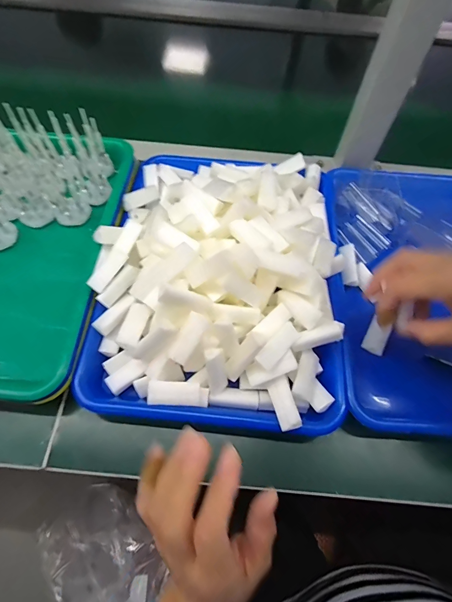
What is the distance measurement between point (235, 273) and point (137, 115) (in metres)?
1.071

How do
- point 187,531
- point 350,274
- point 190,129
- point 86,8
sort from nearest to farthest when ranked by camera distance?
1. point 187,531
2. point 350,274
3. point 86,8
4. point 190,129

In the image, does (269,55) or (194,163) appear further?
(269,55)

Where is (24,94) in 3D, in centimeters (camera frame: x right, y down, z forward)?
(-51.5, -52.9, 85.6)

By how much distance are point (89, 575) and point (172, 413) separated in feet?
2.297

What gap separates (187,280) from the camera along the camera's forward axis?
0.306m

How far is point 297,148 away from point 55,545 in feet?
4.914

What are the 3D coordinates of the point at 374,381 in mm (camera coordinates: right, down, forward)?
(152, 82, 343)

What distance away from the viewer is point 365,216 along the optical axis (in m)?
0.415

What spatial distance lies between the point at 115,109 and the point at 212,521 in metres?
1.180

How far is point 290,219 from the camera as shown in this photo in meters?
0.351

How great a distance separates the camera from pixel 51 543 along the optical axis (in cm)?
76.0

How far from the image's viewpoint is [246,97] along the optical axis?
1.288m

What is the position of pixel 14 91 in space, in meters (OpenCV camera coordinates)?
(-0.525, -0.521, 0.832)

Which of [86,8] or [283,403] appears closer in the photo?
[283,403]

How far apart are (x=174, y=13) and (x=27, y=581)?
5.816ft

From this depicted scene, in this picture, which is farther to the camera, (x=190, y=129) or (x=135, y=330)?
(x=190, y=129)

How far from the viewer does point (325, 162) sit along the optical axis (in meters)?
0.482

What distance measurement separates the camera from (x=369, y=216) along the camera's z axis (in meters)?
0.415

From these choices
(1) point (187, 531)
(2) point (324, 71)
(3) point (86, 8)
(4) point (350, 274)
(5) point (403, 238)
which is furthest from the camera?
(2) point (324, 71)

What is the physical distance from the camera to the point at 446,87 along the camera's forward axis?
102.6cm

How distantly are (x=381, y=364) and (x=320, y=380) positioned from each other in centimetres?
7.6

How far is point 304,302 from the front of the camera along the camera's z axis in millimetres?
314
